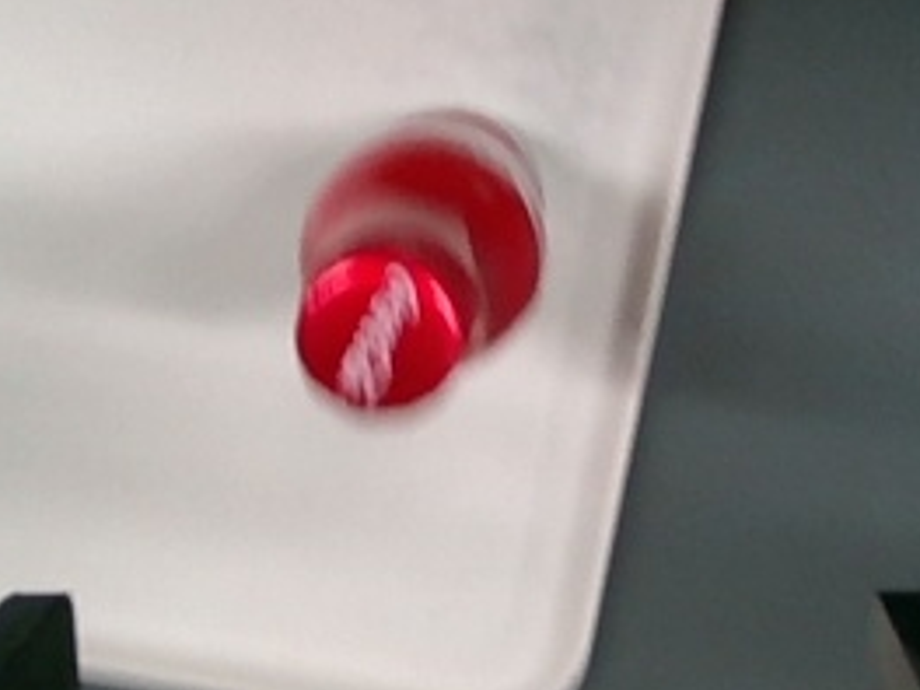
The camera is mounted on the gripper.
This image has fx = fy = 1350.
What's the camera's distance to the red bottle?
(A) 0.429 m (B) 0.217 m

B

